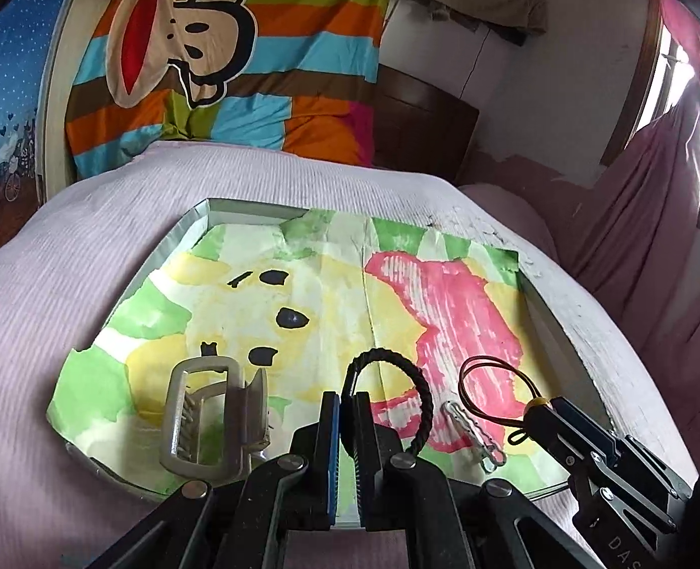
> Who's farther from the camera here, point [402, 195] or point [473, 470]? Return JSON.
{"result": "point [402, 195]"}
> Less than 2.3 m from the camera: is that where point [472, 90] is? Return JSON.
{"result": true}
> Work out how far point [350, 95] is from point [472, 90]. Answer in m. Return JSON.
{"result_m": 0.745}
